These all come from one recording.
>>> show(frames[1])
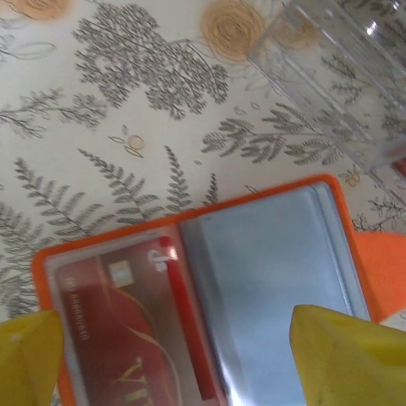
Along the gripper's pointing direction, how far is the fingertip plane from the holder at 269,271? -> around 0.054m
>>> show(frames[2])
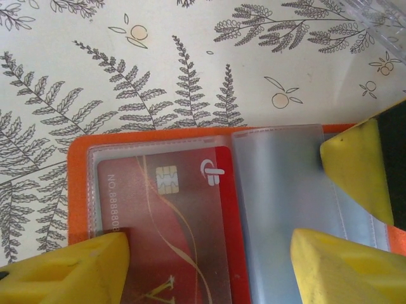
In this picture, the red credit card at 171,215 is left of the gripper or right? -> left
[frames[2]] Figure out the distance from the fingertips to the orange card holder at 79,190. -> around 0.056m
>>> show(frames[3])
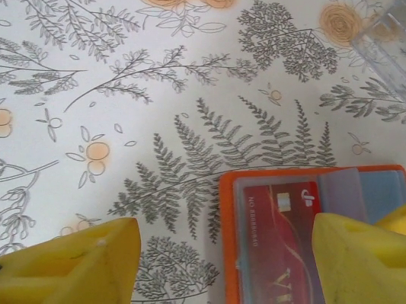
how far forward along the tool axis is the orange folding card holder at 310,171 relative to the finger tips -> around 0.094m
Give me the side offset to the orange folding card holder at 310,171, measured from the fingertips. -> 0.057m right
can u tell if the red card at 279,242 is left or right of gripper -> right
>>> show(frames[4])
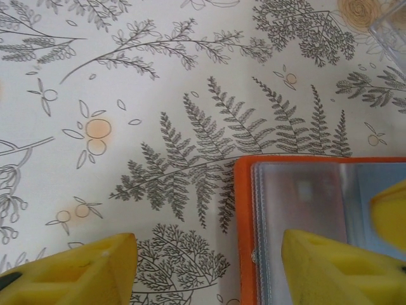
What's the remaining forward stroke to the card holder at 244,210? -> around 0.031m
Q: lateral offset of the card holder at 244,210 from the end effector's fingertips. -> 0.018m right
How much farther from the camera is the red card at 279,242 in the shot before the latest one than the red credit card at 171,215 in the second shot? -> 0.073m
